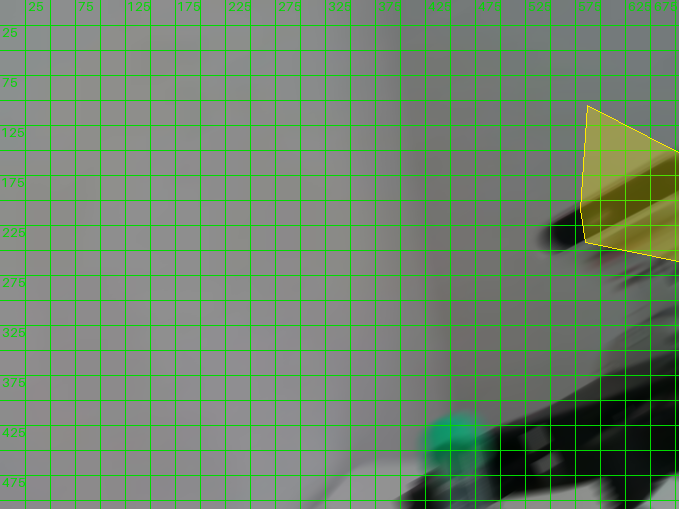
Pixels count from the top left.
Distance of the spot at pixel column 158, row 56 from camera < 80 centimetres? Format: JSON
{"estimate": true}

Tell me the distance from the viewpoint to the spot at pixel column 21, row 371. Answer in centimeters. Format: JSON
{"estimate_cm": 41.5}

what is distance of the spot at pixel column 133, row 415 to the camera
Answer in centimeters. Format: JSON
{"estimate_cm": 48.9}

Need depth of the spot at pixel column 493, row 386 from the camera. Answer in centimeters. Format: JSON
{"estimate_cm": 97.2}

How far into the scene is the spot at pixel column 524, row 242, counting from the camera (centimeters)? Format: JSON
{"estimate_cm": 92.4}

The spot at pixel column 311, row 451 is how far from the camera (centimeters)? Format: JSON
{"estimate_cm": 68.3}

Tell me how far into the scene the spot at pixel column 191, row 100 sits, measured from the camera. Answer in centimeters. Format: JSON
{"estimate_cm": 59.7}

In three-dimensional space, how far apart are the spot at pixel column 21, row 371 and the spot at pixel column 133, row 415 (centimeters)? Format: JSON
{"estimate_cm": 10.0}

